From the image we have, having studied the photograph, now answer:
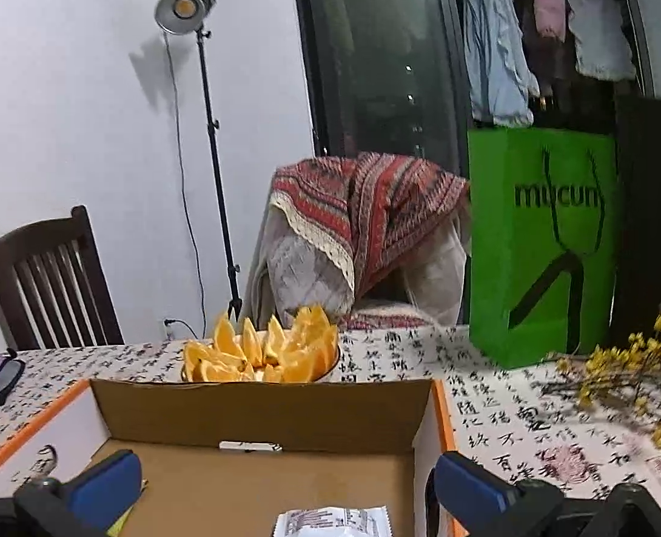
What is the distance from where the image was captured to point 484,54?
7.426 feet

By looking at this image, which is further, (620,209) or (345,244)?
(345,244)

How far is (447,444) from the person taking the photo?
0.825 feet

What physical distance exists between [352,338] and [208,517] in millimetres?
352

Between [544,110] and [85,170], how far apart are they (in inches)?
103.79

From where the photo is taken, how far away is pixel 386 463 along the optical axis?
1.124 feet

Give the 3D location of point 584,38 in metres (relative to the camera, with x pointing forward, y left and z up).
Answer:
(2.230, -1.586, 1.506)

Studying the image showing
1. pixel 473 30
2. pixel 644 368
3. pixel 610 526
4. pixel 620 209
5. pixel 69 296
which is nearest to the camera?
pixel 610 526

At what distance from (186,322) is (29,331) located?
3.289 ft

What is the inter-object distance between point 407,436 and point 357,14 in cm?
193.4

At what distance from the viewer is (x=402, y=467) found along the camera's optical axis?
337 mm

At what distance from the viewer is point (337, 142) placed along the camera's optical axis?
1909mm

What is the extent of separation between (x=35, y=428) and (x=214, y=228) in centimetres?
148.7

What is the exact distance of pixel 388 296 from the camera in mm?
1227

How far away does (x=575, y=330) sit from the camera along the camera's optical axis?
0.50 metres

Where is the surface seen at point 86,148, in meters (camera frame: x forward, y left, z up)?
(1.183, 0.712, 0.391)

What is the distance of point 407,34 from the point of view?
1811 millimetres

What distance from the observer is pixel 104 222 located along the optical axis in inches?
49.93

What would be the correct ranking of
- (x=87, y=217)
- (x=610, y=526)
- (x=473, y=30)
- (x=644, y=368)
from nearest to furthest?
(x=610, y=526), (x=644, y=368), (x=87, y=217), (x=473, y=30)

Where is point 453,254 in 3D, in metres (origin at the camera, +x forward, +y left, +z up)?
(1.178, -0.328, 0.045)

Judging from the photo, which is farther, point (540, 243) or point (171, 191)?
point (171, 191)

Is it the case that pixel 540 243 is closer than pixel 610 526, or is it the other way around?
pixel 610 526

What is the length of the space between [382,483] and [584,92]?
3.12m
